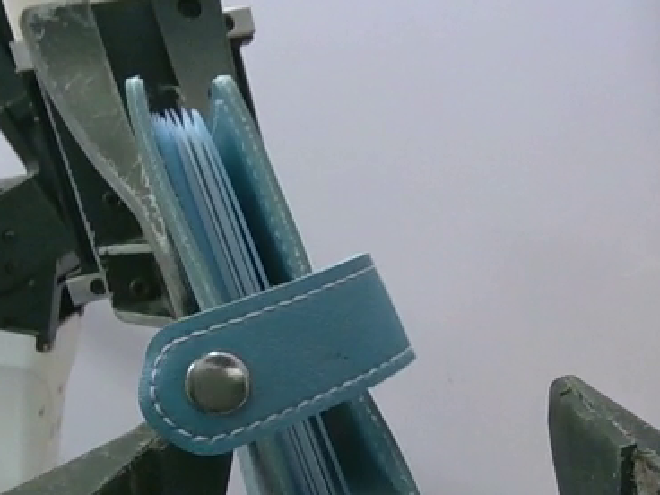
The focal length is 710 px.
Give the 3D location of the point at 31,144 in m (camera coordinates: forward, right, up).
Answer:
(0.308, -0.123, 0.042)

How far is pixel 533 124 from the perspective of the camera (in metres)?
0.64

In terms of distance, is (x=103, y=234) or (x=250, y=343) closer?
(x=250, y=343)

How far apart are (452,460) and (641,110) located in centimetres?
38.3

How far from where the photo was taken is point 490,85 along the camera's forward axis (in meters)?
0.63

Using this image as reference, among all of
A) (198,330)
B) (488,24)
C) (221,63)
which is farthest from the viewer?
(488,24)

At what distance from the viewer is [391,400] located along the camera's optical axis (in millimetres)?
681

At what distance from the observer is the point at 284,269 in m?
0.13

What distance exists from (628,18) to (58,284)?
1.763ft

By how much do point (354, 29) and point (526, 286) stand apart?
280 millimetres

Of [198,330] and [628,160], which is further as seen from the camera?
[628,160]

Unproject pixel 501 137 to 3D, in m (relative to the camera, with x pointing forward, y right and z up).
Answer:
(0.639, 0.156, 0.099)

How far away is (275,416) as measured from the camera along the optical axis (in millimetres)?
106

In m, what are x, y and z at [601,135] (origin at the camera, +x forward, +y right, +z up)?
(0.640, 0.251, 0.103)

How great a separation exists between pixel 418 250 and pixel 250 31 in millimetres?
417

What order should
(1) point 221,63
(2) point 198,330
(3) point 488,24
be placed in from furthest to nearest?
(3) point 488,24
(1) point 221,63
(2) point 198,330

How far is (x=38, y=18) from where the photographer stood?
223 mm

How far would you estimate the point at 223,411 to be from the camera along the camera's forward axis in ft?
0.34

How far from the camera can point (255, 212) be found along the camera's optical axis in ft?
0.43

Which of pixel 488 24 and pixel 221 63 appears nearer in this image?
pixel 221 63

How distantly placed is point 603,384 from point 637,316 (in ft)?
0.25

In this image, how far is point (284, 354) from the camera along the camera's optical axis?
0.11m

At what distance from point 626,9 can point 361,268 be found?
0.61 meters
